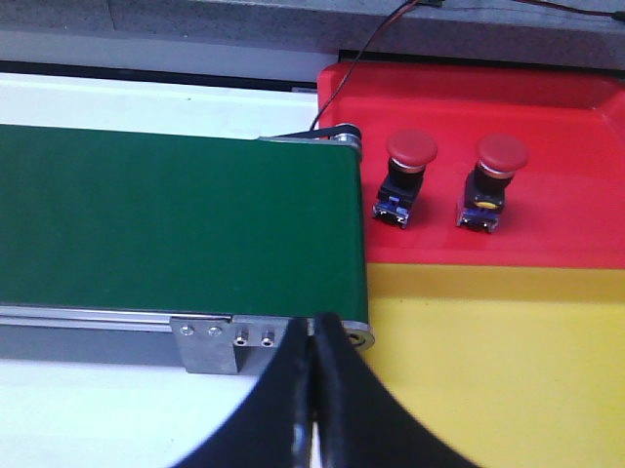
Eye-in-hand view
Operator: Pixel (467, 234) and pixel (211, 134): which is further from the camera?
Robot: pixel (211, 134)
Operator: Estimate the real-world distance between pixel (370, 102) and pixel (409, 198). (in inches) Number only.
Robot: 6.8
Operator: I need the actual distance from pixel (445, 192) to pixel (467, 234), not the on-screen one. (in inches) Number only.
Robot: 2.0
Operator: Camera-wise, pixel (370, 102) or pixel (234, 211), which is closer?
Robot: pixel (234, 211)
Operator: Can you tell how far pixel (275, 338) is from the camera? (in inches) Number only.
Robot: 10.7
Operator: Find the depth of pixel (409, 198). (in inches) Number only.
Robot: 14.7
Operator: i need the depth for pixel (445, 192)
(in inches) Number only.
Robot: 17.0
